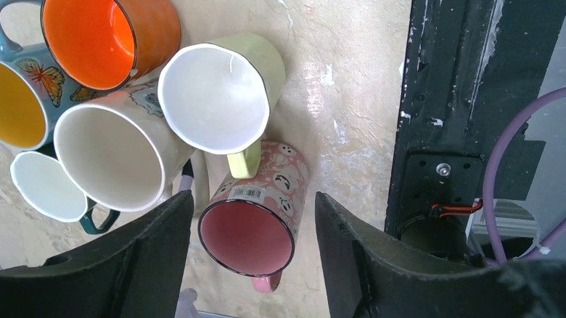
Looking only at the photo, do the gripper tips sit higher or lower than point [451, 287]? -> In the photo, the gripper tips appear higher than point [451, 287].
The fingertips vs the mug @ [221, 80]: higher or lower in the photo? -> In the photo, the fingertips appear lower than the mug @ [221, 80].
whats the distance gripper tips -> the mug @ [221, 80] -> Looks like 0.131m.
